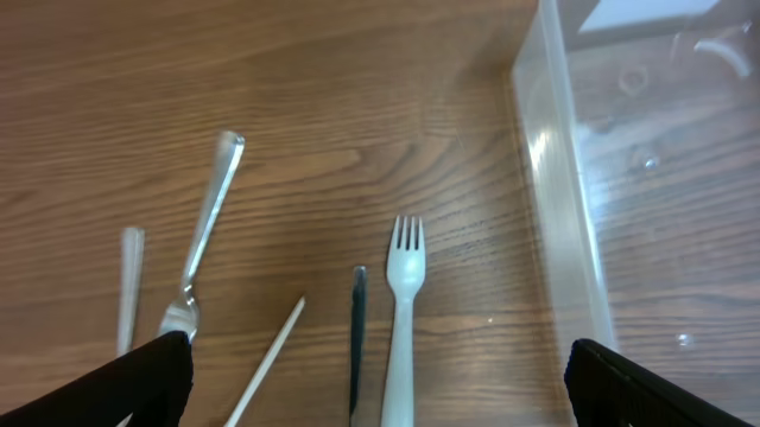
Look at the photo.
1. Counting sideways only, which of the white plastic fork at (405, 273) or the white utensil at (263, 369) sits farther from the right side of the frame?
the white utensil
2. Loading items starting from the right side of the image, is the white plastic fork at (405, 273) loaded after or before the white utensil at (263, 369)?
before
